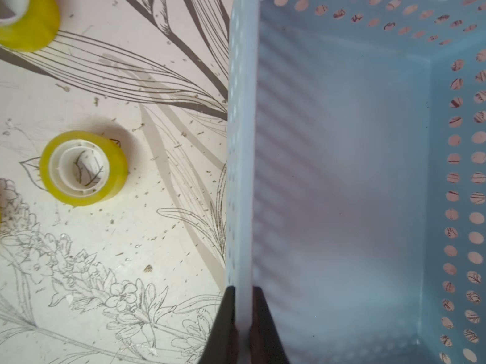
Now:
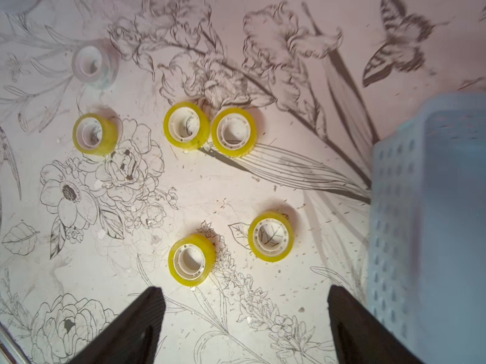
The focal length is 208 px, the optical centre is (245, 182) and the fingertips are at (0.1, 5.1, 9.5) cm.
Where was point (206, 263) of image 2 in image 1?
out of view
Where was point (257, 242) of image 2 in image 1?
[59, 179]
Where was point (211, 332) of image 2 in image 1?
[4, 332]
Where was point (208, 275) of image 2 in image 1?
out of view
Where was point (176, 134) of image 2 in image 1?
out of view
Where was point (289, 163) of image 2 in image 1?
[116, 64]
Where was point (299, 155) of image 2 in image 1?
[131, 52]
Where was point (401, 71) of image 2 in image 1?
out of view
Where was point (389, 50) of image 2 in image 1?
out of view
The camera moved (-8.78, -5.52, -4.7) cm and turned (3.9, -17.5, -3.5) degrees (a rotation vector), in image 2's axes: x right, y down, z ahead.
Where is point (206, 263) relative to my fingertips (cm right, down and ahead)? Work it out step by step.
In image 1: out of view, so can't triangulate
Depth ≈ 22.0 cm
Right of the camera ≈ -4.1 cm
Down from the camera ≈ 8.0 cm
From the fingertips = (right, down, depth) - fingertips = (-4.1, 8.0, 22.0) - (0.1, 5.1, 9.5) = (-4.2, 2.9, 12.5) cm
If I closed now, would that point be between the fingertips? no
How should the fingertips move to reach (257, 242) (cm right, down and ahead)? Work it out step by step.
In image 1: (59, 179)
Lens distortion: small
Without the rotation = (59, 179) rotated by (-3.9, 17.5, 3.5) degrees = (151, 185)
Disparity in x = 151 - 257 = -106 px
Pixels from centre = 151 - 245 = -94 px
Depth = (focal length × move right - pixels from centre × move ahead) / disparity = (208 × (-8.78) - (-94) × (-4.7)) / (-106) = (-1826.24 - 441.8) / (-106) = -2268.04 / (-106) = 21.4 cm
Right of the camera ≈ 1.2 cm
Down from the camera ≈ 5.8 cm
From the fingertips = (right, down, depth) - fingertips = (1.2, 5.8, 21.4) - (0.1, 5.1, 9.5) = (1.1, 0.7, 11.9) cm
If I closed now, would that point be between the fingertips? no
